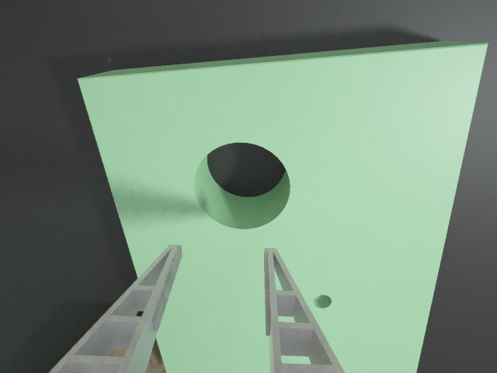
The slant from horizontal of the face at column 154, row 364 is 90 deg.
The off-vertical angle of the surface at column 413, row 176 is 90 deg.
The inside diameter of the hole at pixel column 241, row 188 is 0.040 meters.
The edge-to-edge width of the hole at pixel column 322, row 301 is 0.009 meters.
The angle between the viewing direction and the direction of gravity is 26 deg.
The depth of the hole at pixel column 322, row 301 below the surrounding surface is 0.005 meters.
